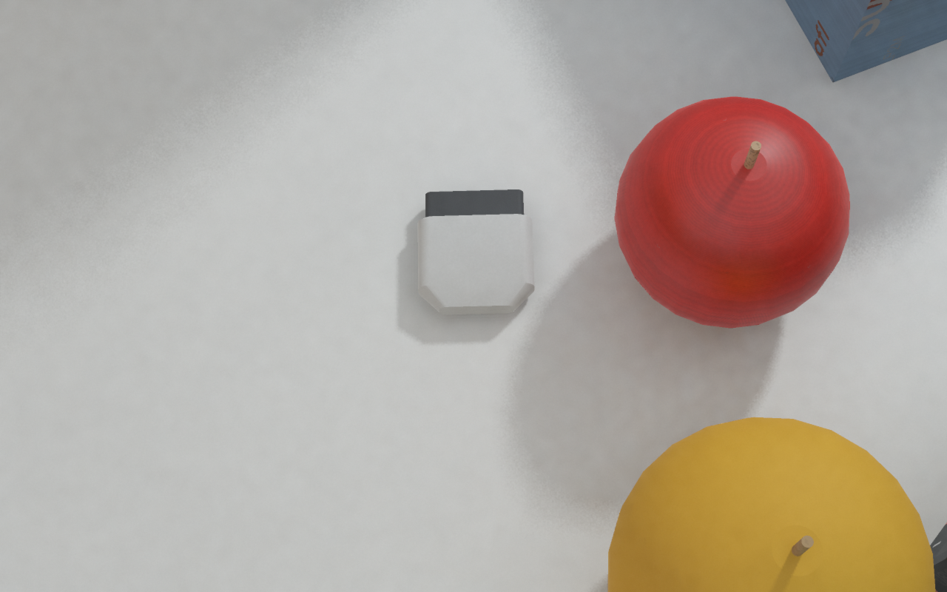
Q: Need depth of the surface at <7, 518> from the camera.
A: 358 millimetres
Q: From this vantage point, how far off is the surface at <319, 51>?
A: 408 millimetres
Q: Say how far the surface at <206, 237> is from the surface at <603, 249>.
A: 116 millimetres
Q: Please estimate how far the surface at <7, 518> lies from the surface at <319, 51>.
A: 165 millimetres
